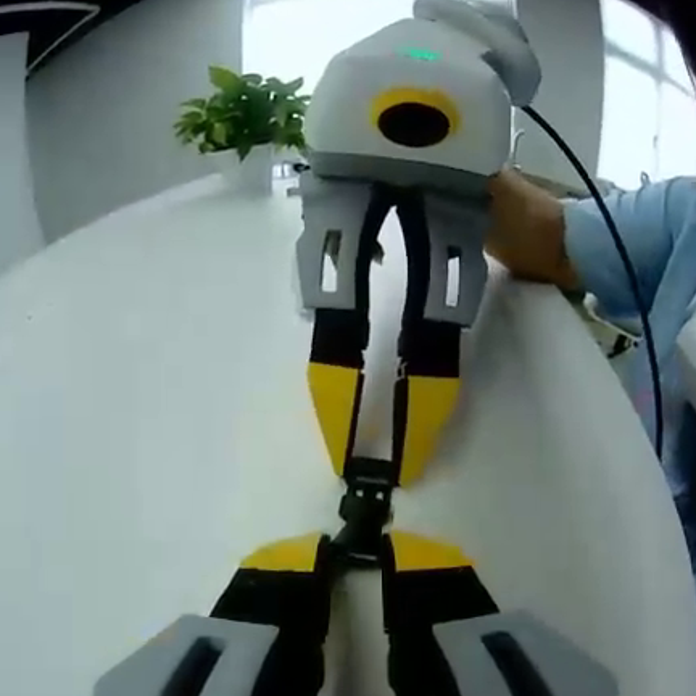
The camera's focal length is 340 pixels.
Is the potted plant at 253,113 nearer to the camera than the black plastic buckle, or the other way round?
Answer: the black plastic buckle
distance the potted plant at 253,113 and the black plastic buckle at 371,479
Answer: That's roughly 32 inches.
